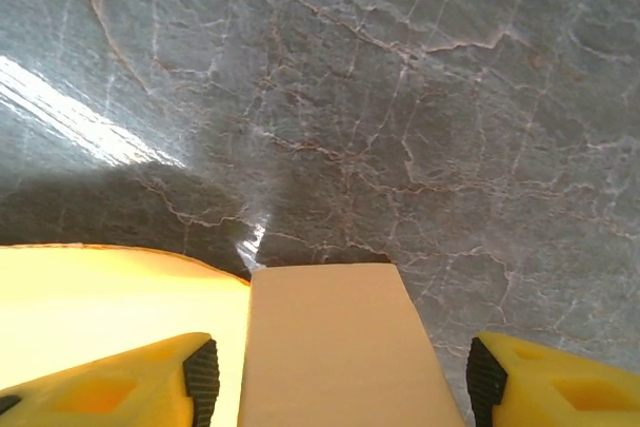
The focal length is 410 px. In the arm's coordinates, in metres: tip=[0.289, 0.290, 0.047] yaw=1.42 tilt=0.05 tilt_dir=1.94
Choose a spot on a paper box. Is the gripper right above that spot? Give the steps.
Paper box: pixel (327, 327)
Going straight down, the gripper lands at: (342, 350)
Error right in the image ~ -0.002 m
Error up in the image ~ 0.003 m
Image right, in the arm's axes = (cos(yaw), sin(yaw)) = (cos(1.42), sin(1.42)) = (0.150, 0.989)
Image up, in the arm's axes = (-sin(yaw), cos(yaw)) = (-0.989, 0.150)
Move = error right * image right + error up * image up = -0.002 * (0.150, 0.989) + 0.003 * (-0.989, 0.150) = (-0.003, -0.002) m
New position = tip + move = (0.289, 0.290) + (-0.003, -0.002) = (0.286, 0.288) m
Distance to move = sqrt((-0.003)**2 + (-0.002)**2) = 0.004 m
Lined up (within 0.02 m)? 0.004 < 0.02, so yes
